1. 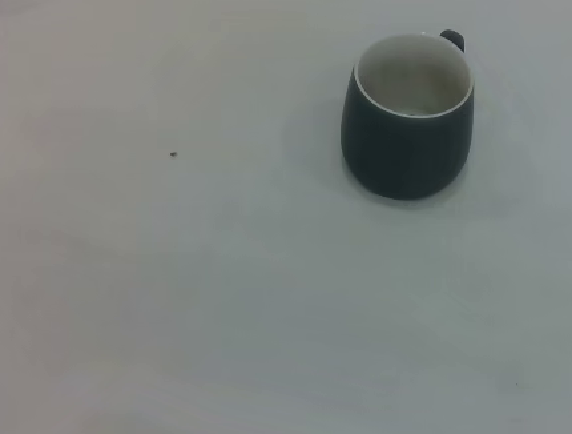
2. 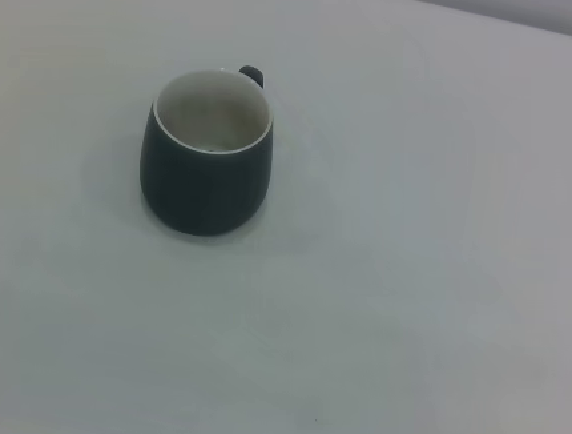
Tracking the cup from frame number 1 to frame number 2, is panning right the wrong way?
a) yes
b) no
a
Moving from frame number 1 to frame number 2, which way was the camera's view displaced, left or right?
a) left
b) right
b
